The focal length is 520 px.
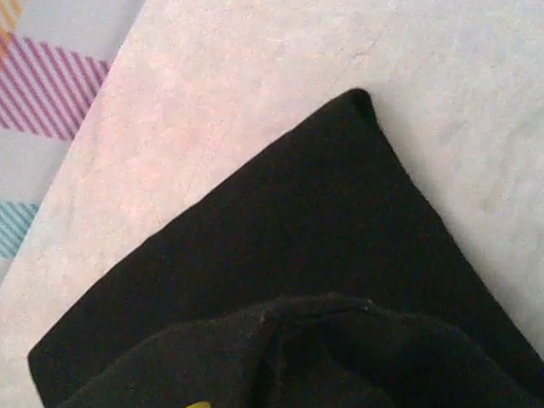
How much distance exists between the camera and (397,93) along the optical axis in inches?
9.30

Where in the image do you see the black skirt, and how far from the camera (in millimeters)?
(335, 223), 243 millimeters

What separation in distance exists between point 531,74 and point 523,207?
0.157 feet

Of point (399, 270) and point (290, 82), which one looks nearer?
point (399, 270)

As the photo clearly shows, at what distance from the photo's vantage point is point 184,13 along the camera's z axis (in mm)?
355

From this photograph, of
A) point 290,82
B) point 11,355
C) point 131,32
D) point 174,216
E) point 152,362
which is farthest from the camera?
point 11,355

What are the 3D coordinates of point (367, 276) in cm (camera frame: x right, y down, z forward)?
(4.1, 3.1, 22.8)

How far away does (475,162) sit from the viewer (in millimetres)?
209

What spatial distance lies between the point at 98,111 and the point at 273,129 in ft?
0.68

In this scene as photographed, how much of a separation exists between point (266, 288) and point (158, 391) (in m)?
0.15

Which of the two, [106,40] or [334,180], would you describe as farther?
[106,40]

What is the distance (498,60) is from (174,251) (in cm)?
20.6

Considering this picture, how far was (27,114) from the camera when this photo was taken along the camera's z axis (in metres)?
0.43

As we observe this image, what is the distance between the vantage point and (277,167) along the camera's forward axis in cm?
26.8

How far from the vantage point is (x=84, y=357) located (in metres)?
0.39

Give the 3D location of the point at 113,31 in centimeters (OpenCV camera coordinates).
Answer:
(-12.5, -13.6, 40.8)

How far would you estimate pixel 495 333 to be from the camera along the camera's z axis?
0.19 m

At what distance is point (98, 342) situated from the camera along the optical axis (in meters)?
0.38
